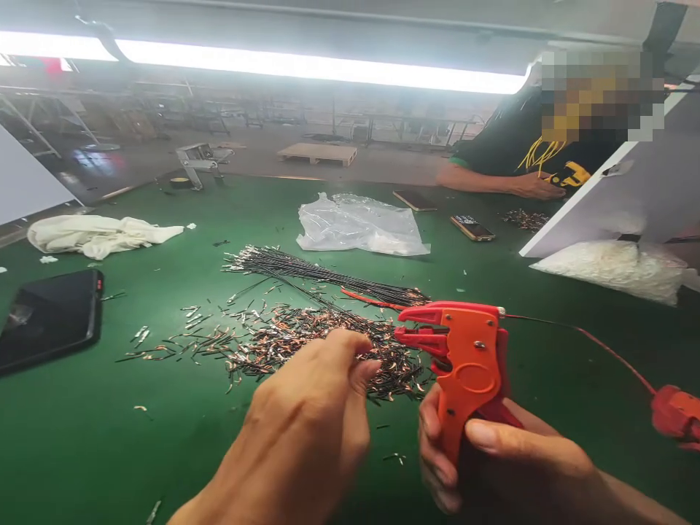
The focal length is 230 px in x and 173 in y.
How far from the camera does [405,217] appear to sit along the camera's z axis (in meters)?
0.55

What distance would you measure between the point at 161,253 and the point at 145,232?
0.07 metres

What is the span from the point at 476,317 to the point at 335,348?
0.317 ft

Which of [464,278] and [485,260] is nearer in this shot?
[464,278]

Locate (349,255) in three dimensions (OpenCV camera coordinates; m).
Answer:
(-0.001, -0.017, 0.439)

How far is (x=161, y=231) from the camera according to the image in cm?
46.1

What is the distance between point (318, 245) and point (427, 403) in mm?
343

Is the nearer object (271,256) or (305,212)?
(271,256)

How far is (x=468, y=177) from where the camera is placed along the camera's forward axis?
0.73 metres

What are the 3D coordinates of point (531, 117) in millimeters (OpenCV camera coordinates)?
(462, -494, 559)

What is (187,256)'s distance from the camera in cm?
41.3

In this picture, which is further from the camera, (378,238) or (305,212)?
(305,212)

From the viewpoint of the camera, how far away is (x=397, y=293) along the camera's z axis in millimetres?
349

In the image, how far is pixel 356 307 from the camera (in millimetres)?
329

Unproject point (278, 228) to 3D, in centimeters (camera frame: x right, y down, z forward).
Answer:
(-15.7, -9.8, 51.3)

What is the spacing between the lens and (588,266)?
1.187 feet

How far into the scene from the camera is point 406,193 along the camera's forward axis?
2.491ft

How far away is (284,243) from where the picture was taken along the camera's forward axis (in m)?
0.46

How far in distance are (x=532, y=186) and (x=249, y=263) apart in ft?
2.45

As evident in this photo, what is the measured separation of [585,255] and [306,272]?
0.47 metres

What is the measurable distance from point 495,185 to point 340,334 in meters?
0.79
